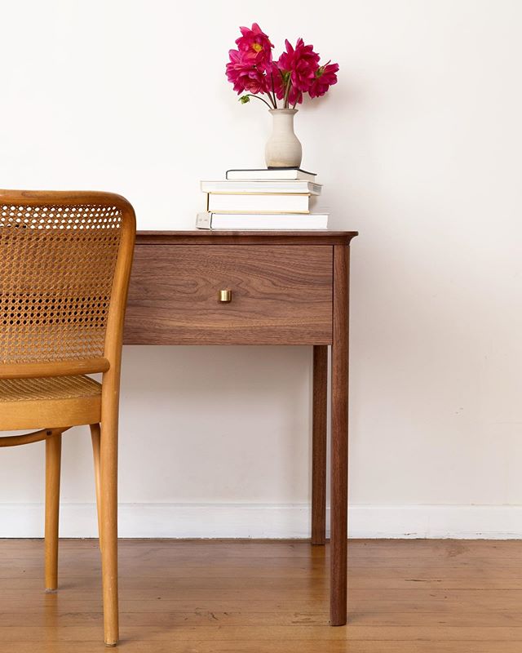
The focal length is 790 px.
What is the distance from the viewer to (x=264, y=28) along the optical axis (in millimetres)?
2102

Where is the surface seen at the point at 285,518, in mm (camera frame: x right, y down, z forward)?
(68, 523, 2160)

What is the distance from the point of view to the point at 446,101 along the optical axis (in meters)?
2.12

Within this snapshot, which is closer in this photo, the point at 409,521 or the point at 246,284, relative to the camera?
the point at 246,284

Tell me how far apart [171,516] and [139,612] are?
19.3 inches

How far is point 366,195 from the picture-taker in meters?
2.14

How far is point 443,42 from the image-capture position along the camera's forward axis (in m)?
2.11

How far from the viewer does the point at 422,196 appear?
214 centimetres

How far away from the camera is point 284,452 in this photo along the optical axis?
2176 mm

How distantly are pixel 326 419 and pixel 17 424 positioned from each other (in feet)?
2.98

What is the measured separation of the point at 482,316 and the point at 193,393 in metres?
0.82

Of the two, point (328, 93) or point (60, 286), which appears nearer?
point (60, 286)

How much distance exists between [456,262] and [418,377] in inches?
13.0

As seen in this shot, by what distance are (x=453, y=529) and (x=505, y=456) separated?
0.80ft

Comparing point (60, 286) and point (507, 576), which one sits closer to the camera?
point (60, 286)

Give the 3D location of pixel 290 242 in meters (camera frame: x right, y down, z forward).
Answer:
(0.06, -0.17, 1.60)

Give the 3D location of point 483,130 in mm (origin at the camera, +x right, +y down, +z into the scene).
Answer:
(598, -528, 2133)

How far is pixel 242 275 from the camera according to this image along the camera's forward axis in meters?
1.60

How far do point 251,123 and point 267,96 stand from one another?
0.08 m

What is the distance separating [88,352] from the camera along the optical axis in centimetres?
148

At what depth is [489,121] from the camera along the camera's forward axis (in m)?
2.13
